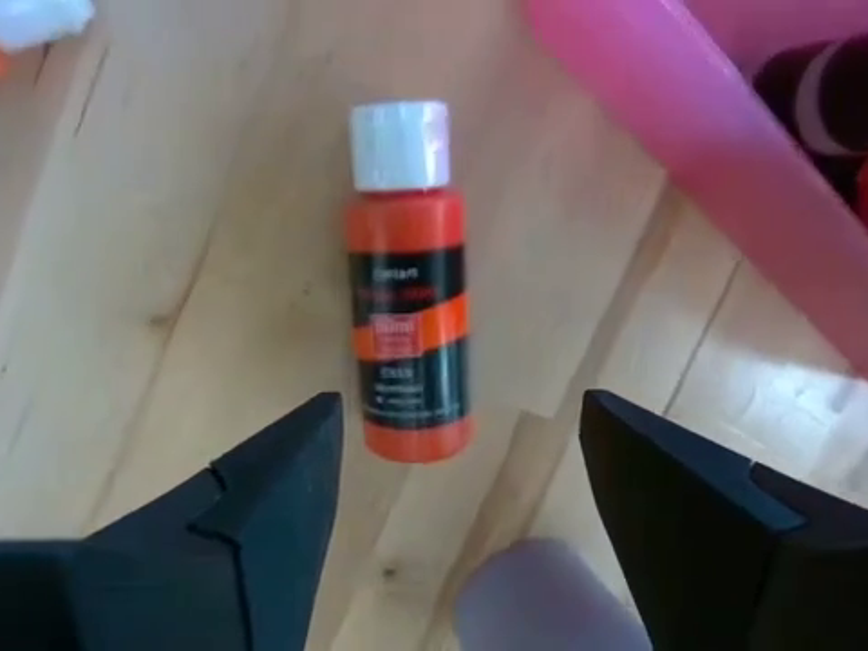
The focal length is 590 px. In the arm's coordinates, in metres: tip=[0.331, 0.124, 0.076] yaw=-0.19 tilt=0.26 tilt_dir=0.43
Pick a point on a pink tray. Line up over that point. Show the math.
Pink tray: at (650, 51)
Going straight down, the gripper lands at: (417, 350)
Gap right in the image ≈ 0.052 m
Gap up in the image ≈ 0.075 m
Image right, in the arm's axes = (cos(yaw), sin(yaw)) = (cos(-0.19), sin(-0.19)) = (0.982, -0.189)
Image up, in the arm's axes = (-sin(yaw), cos(yaw)) = (0.189, 0.982)
Move = gap right × image right + gap up × image up = 0.052 × (0.982, -0.189) + 0.075 × (0.189, 0.982) = (0.065, 0.064) m
Target = tip + move = (0.331, 0.124) + (0.065, 0.064) = (0.396, 0.188) m
Distance to move = √(0.065² + 0.064²) = 0.091 m
Lined up before moving (within 0.02 m)? 0.091 ≥ 0.02, so no
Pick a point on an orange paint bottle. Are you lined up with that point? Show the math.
Orange paint bottle: at (405, 216)
Going straight down, the gripper lands at: (417, 350)
Gap right in the image ≈ -0.003 m
Gap up in the image ≈ 0.036 m
Image right, in the arm's axes = (cos(yaw), sin(yaw)) = (cos(-0.19), sin(-0.19)) = (0.982, -0.189)
Image up, in the arm's axes = (-sin(yaw), cos(yaw)) = (0.189, 0.982)
Move = gap right × image right + gap up × image up = -0.003 × (0.982, -0.189) + 0.036 × (0.189, 0.982) = (0.004, 0.036) m
Target = tip + move = (0.331, 0.124) + (0.004, 0.036) = (0.335, 0.160) m
Distance to move = √(0.004² + 0.036²) = 0.036 m
Lined up (within 0.02 m)? 0.036 ≥ 0.02, so no
